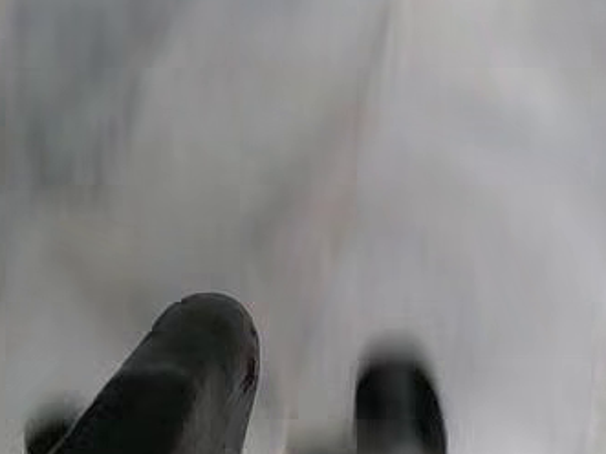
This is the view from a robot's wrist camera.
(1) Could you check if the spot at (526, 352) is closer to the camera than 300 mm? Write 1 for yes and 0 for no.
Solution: 0
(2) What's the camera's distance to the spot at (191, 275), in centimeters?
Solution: 64.2
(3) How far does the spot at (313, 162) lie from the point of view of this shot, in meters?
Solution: 0.622
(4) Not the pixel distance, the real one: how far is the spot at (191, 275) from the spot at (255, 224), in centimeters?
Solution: 7.2
